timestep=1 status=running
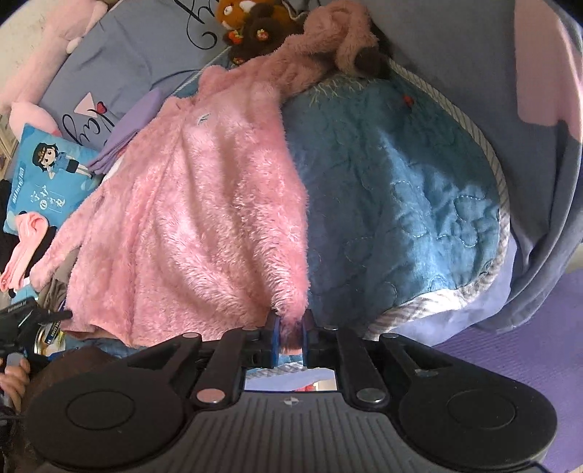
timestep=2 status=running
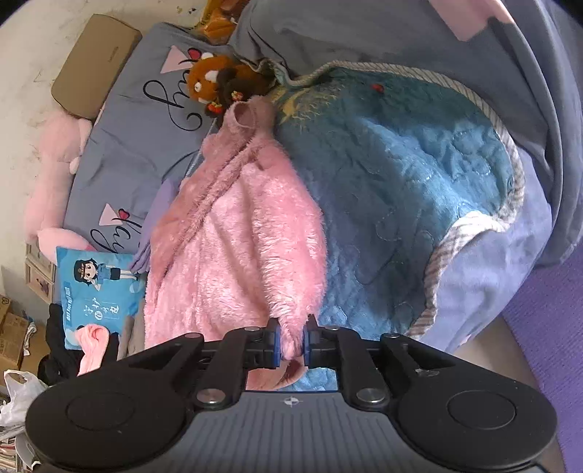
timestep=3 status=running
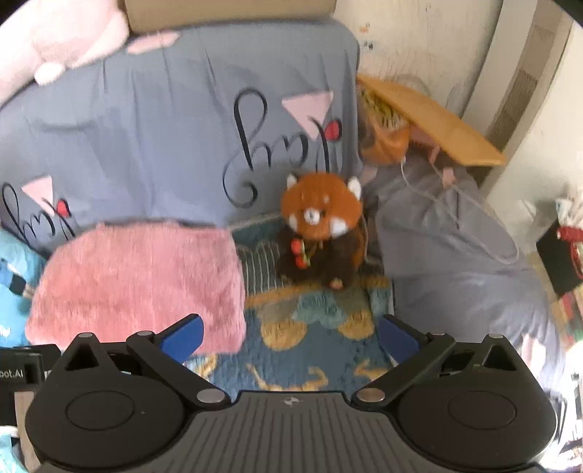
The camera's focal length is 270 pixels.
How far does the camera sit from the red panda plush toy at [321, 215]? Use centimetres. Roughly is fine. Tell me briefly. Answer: That's 46cm.
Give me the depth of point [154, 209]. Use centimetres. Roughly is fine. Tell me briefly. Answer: It's roughly 50cm from the lens.
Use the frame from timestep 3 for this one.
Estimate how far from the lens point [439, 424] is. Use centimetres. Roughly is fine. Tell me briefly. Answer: Point [439, 424] sits about 4cm away.
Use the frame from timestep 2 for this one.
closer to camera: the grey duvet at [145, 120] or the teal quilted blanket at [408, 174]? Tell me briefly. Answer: The teal quilted blanket is nearer.
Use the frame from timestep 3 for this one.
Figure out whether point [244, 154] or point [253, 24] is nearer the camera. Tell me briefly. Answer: Point [253, 24], it seems.
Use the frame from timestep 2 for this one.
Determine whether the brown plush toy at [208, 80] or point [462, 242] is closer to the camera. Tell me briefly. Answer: Point [462, 242] is in front.
